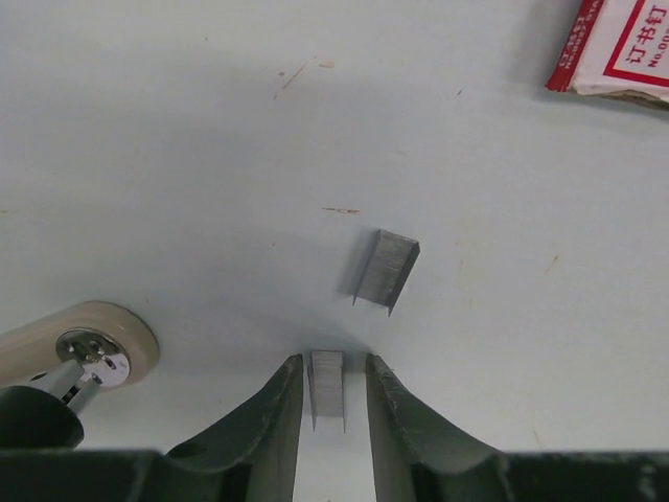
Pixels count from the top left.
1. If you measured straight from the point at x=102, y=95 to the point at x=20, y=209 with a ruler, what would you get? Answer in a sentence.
Taking depth into account, the point at x=102, y=95 and the point at x=20, y=209 are 5.7cm apart.
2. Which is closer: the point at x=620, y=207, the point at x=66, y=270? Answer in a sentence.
Depth-wise, of the point at x=620, y=207 and the point at x=66, y=270, the nearer is the point at x=620, y=207.
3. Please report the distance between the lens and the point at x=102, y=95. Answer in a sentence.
The z-distance from the camera to the point at x=102, y=95 is 10.8cm.
